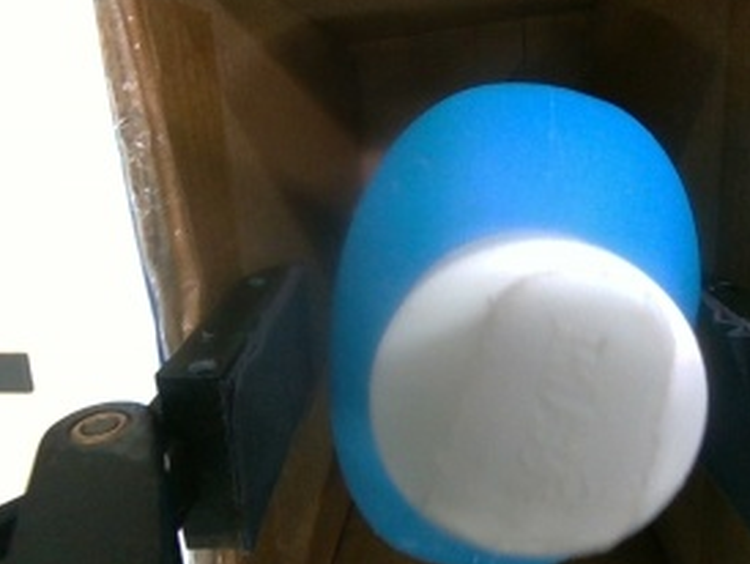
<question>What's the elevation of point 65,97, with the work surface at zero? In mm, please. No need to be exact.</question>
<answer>roughly 0 mm</answer>
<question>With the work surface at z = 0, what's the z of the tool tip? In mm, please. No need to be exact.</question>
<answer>roughly 144 mm</answer>
